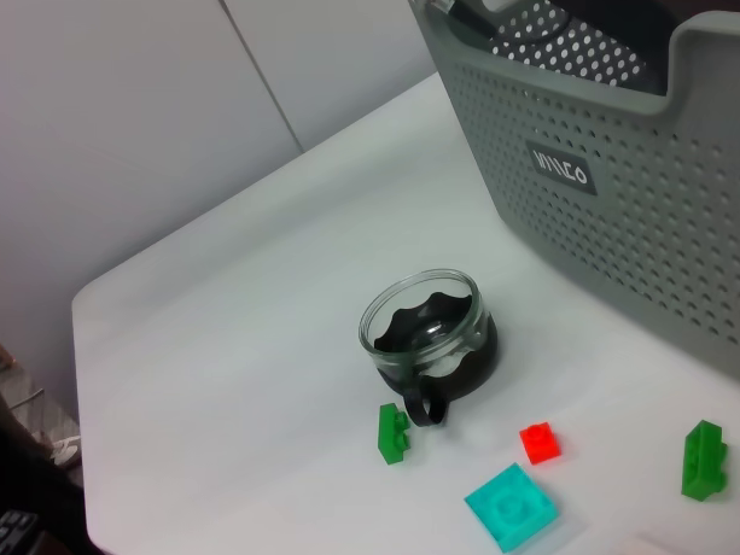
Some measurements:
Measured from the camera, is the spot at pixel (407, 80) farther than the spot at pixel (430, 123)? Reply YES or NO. YES.
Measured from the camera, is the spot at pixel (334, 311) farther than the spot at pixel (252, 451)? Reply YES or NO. YES.
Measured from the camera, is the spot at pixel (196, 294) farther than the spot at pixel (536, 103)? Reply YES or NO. YES.
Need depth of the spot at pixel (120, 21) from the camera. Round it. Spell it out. Twenty-eight inches.
